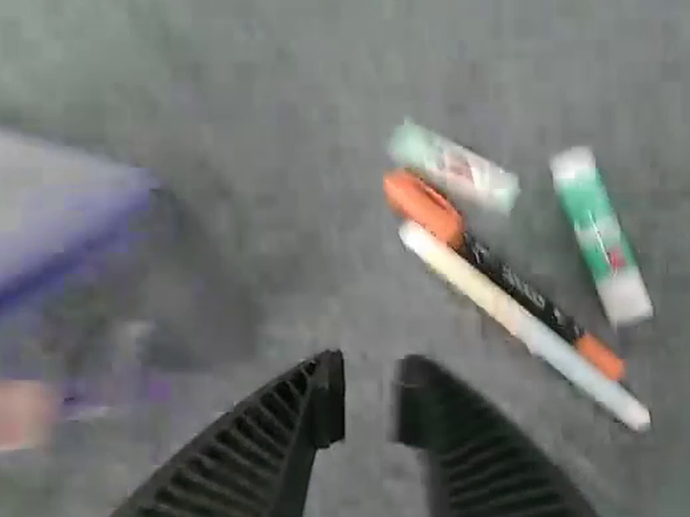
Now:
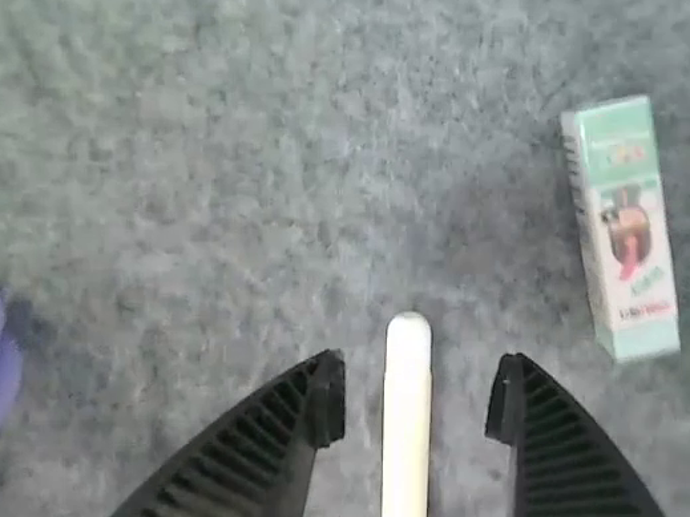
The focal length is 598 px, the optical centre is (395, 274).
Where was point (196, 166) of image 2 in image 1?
[269, 111]
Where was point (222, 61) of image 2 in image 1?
[287, 61]
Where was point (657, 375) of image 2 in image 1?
[529, 228]
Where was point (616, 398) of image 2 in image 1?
[507, 241]
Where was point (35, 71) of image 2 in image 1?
[188, 62]
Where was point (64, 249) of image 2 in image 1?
[193, 153]
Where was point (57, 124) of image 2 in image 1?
[197, 88]
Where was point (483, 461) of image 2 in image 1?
[433, 281]
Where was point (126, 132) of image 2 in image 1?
[234, 93]
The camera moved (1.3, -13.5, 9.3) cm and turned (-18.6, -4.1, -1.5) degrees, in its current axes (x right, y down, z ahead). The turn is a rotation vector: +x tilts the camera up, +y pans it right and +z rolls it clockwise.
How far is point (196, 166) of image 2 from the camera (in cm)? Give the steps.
In image 1: (269, 111)
Lens distortion: small
Without the rotation = (269, 111) rotated by (18.6, 4.1, 1.5) degrees = (305, -126)
Shift in y = -126 - 166 = -292 px
Pixels from centre = -126 - 274 = -400 px
Depth = (focal length × move down - pixels from centre × move ahead) / shift = (598 × (-13.5) - (-400) × 9.3) / (-292) = (-8073 - (-3720)) / (-292) = -4353 / (-292) = 14.9 cm
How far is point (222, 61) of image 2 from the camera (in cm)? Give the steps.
In image 1: (287, 61)
Lens distortion: small
Without the rotation = (287, 61) rotated by (18.6, 4.1, 1.5) degrees = (324, -195)
Shift in y = -195 - 61 = -256 px
Pixels from centre = -195 - 274 = -469 px
Depth = (focal length × move down - pixels from centre × move ahead) / shift = (598 × (-13.5) - (-469) × 9.3) / (-256) = (-8073 - (-4361.7)) / (-256) = -3711.3 / (-256) = 14.5 cm
